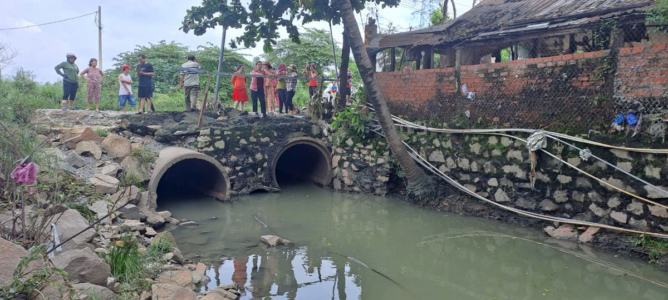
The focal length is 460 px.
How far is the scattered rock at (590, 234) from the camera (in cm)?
646.9
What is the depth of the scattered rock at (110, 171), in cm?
817.2
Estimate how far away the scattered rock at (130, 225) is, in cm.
639.1
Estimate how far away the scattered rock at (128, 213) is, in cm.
687.9
